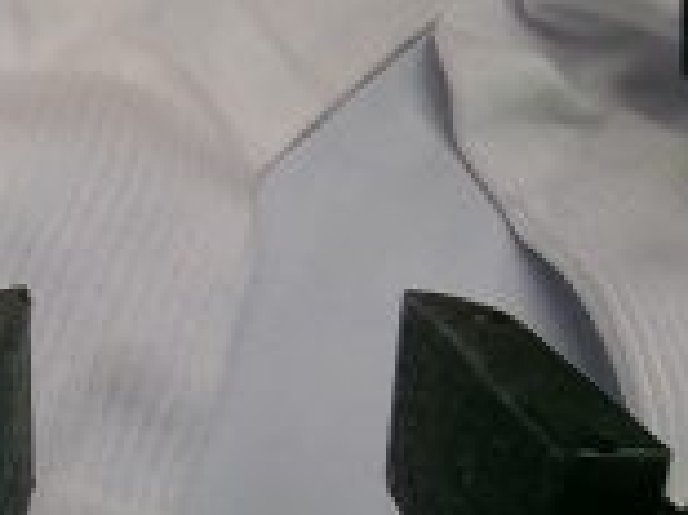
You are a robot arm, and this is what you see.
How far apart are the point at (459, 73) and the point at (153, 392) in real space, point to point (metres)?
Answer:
roughly 0.118 metres
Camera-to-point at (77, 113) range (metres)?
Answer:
roughly 0.184 metres
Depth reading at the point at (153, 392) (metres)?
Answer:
roughly 0.167 metres
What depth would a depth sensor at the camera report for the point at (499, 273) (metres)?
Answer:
roughly 0.226 metres
